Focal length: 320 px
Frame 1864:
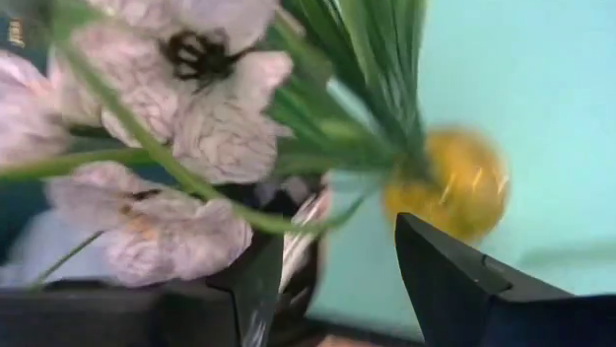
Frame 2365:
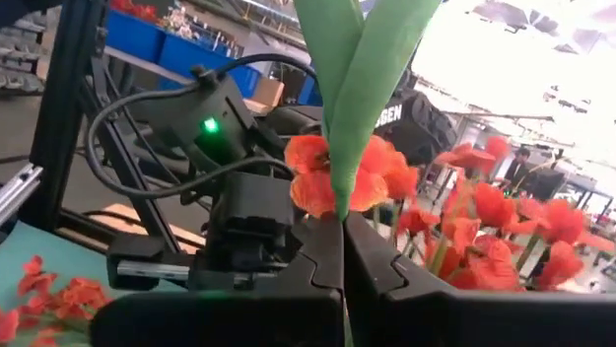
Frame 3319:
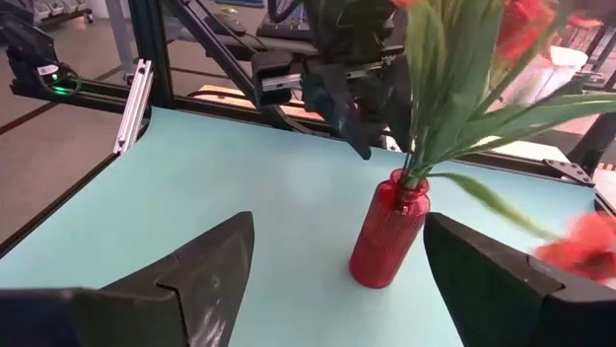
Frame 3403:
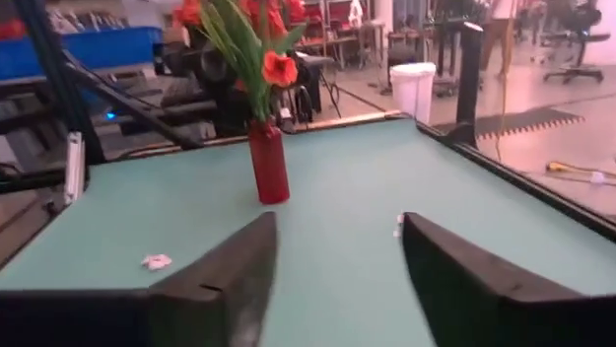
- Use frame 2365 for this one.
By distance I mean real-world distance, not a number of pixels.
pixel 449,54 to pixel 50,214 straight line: 433.0 centimeters
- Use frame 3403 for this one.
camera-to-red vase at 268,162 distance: 48.3 centimeters
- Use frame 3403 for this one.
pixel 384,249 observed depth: 38.2 centimeters
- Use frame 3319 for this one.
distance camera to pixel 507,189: 50.4 centimeters
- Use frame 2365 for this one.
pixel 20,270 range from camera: 36.3 centimeters
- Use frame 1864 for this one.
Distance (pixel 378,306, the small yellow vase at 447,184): 14.6 centimeters
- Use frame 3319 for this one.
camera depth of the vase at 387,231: 29.0 centimeters
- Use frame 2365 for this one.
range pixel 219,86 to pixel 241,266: 14.3 centimeters
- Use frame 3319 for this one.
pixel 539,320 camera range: 5.9 centimeters
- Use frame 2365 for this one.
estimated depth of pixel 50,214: 42.5 centimeters
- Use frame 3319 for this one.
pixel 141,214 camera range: 38.5 centimeters
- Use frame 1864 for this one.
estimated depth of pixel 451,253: 7.4 centimeters
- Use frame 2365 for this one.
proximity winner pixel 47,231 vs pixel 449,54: pixel 47,231
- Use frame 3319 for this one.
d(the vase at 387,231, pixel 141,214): 29.1 centimeters
